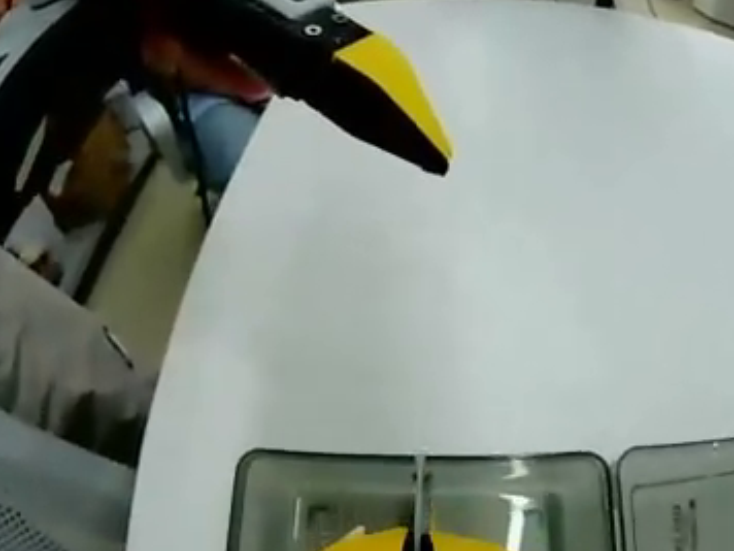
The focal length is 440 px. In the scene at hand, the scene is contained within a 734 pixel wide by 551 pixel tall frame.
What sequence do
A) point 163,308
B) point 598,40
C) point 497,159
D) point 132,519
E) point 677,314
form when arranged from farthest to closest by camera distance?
point 163,308
point 598,40
point 497,159
point 677,314
point 132,519

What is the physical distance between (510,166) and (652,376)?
0.16m

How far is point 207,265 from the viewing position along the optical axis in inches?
9.78

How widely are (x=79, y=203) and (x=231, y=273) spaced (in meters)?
1.48

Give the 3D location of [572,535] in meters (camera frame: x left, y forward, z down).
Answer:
(-0.068, 0.115, 0.086)

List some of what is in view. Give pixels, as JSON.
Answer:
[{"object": "thin clear divider", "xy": [417, 490]}]

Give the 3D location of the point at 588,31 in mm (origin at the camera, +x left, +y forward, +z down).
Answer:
(-252, 420, -307)

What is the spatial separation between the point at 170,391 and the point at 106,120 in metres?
1.57

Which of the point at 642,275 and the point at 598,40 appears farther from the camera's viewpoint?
the point at 598,40

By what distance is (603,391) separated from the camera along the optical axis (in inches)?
6.41

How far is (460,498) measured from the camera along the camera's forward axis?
0.469ft

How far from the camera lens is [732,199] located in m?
0.22

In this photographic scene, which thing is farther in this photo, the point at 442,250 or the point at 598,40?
the point at 598,40

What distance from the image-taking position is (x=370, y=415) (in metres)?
0.17

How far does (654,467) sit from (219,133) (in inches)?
37.32

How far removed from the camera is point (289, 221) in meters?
0.26

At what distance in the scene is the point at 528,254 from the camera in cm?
21.5

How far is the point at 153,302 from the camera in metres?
1.26
